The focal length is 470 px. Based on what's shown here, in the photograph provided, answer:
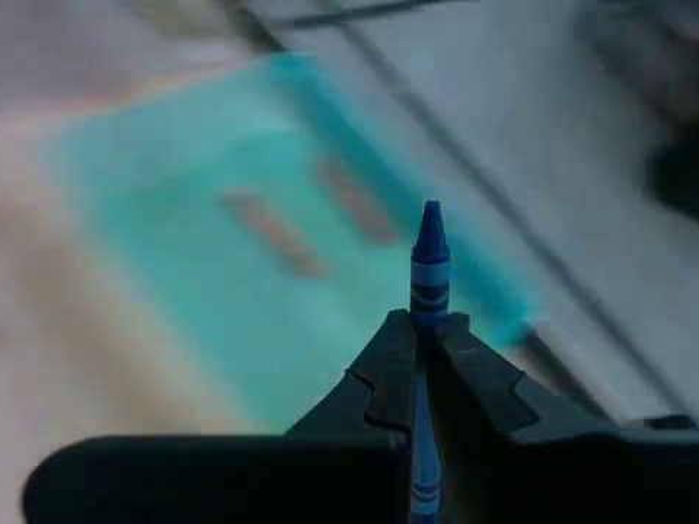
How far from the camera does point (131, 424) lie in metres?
0.261

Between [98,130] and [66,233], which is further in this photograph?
[98,130]

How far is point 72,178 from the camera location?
0.314 meters

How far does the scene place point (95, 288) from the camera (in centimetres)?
28.8

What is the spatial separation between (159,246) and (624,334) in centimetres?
168.7

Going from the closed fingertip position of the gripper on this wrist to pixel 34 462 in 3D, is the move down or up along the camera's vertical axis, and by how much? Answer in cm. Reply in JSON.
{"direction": "down", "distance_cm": 8.0}

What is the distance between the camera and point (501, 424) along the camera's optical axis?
0.061 metres

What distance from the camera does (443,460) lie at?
0.288 feet

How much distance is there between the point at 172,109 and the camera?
364mm

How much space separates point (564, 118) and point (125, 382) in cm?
224.0

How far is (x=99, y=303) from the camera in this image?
285 millimetres

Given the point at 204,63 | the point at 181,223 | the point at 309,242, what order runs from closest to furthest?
the point at 181,223 → the point at 309,242 → the point at 204,63

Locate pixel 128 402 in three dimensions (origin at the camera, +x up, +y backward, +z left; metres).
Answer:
(-0.076, -0.266, 0.119)

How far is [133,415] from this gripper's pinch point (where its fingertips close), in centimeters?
21.5

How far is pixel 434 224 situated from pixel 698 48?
2.980 metres

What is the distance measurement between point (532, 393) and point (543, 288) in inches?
63.55

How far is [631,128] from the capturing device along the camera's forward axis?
2230 millimetres

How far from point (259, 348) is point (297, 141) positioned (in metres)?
0.175

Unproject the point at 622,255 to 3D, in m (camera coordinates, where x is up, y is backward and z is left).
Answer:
(0.026, -1.775, -1.073)

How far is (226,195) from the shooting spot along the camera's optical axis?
345mm

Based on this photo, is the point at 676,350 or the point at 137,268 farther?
the point at 676,350

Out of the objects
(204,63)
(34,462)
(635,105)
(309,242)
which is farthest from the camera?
(635,105)

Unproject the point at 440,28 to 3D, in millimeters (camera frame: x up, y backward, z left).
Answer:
(1047, -2077, -410)

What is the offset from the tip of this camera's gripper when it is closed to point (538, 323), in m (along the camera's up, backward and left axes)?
(-0.030, -0.250, -0.128)

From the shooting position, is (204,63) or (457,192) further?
(457,192)

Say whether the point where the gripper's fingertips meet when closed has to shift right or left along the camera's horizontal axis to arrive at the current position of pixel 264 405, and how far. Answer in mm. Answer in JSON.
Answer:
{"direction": "left", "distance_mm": 69}

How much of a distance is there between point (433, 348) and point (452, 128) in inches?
71.56
